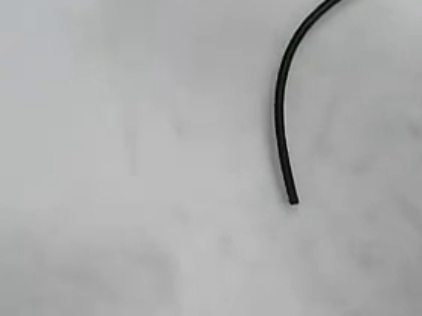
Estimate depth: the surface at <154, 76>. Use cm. 23.4 cm
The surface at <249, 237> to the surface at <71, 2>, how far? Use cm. 10.1 cm
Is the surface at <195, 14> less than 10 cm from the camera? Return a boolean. False
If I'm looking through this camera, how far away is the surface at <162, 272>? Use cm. 22.5 cm
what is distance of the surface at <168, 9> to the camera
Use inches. 9.3 in
